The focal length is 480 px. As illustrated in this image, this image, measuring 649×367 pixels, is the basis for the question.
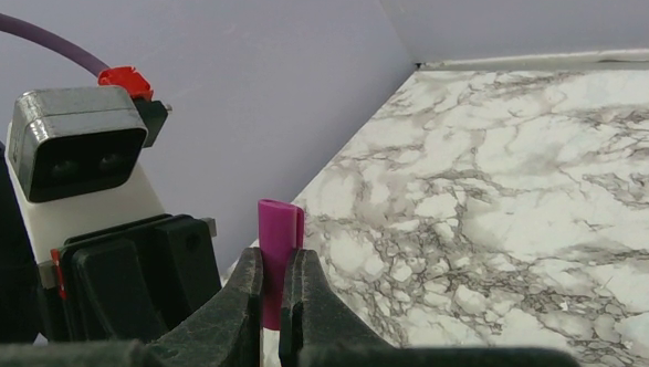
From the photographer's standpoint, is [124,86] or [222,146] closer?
[124,86]

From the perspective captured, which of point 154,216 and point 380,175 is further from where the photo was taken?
point 380,175

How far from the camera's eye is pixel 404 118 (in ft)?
2.516

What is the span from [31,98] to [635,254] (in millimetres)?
439

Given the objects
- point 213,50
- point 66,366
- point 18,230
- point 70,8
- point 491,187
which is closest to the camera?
point 66,366

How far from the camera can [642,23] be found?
56.8 cm

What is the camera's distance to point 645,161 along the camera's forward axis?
0.462 m

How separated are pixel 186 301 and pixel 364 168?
1.799 feet

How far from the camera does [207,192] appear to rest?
2.432 feet

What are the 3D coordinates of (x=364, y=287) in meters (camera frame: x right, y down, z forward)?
(0.045, 0.119, 0.545)

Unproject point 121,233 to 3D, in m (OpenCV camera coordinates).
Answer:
(-0.082, 0.020, 0.190)

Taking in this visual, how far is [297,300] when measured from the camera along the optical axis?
0.098 meters

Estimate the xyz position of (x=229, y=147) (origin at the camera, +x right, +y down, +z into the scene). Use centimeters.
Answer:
(-15.0, -5.6, 74.8)

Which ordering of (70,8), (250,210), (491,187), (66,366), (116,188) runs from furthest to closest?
(250,210) > (70,8) > (491,187) > (116,188) > (66,366)

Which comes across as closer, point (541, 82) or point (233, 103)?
point (541, 82)

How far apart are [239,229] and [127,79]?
1.930 feet

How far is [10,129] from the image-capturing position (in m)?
0.170

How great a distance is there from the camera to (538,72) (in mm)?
657

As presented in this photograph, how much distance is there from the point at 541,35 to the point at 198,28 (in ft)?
1.584

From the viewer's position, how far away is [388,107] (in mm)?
819

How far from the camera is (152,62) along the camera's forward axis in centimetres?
66.7

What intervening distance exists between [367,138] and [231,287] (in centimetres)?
69.1

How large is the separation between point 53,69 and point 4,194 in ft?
1.474
